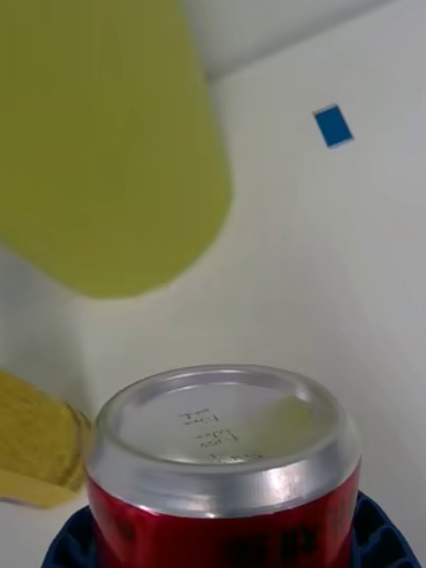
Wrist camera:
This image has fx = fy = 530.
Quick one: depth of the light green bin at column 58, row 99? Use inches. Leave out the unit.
9.0
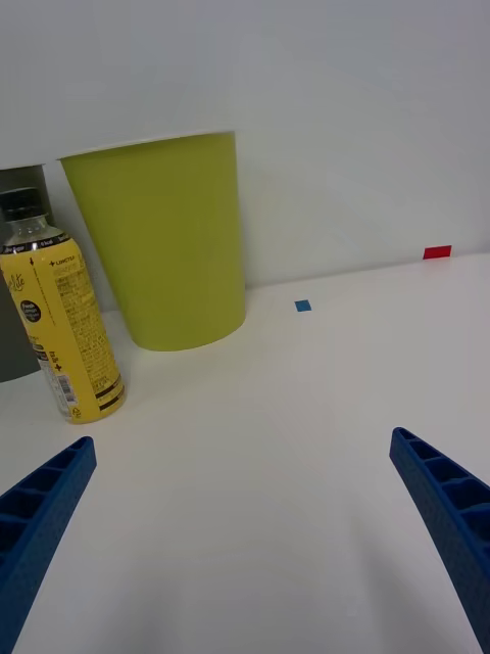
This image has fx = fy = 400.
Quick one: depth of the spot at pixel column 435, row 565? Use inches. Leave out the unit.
8.3
